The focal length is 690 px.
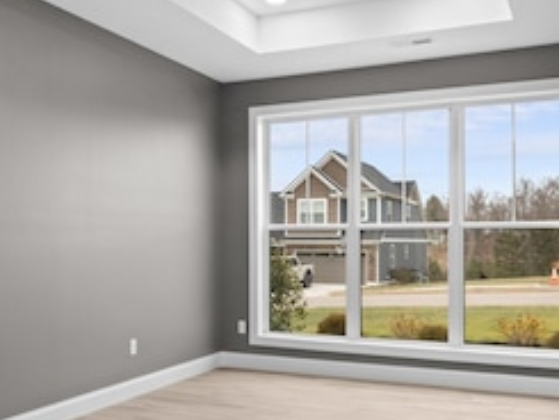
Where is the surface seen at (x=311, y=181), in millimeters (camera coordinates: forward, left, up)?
(6279, -285, 249)

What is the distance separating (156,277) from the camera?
5436 mm

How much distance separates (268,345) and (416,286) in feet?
4.65

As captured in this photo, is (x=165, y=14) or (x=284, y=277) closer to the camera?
(x=165, y=14)

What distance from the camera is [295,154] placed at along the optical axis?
250 inches

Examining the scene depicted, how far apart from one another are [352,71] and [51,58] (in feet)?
8.40

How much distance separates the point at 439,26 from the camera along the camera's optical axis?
4.85 meters

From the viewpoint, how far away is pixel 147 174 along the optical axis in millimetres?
5364

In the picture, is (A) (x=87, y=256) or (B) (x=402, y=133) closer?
(A) (x=87, y=256)

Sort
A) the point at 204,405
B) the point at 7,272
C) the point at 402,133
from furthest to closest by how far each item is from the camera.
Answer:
the point at 402,133 > the point at 204,405 > the point at 7,272

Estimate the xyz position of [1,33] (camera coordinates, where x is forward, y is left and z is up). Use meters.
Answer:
(4.05, 1.63, 1.03)

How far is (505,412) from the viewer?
15.2ft

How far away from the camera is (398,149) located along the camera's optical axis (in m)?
5.93

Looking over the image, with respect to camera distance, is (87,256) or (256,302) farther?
(256,302)

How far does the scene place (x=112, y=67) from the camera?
196 inches

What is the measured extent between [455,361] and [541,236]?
1194 mm

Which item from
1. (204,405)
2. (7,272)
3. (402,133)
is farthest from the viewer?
(402,133)

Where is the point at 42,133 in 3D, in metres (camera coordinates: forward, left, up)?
(4.33, 1.49, 0.47)

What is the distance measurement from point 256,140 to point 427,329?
224 cm

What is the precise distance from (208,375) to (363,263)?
5.43 ft

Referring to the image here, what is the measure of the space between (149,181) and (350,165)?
1801 mm

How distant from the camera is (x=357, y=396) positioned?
5.11 metres

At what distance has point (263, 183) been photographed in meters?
6.37
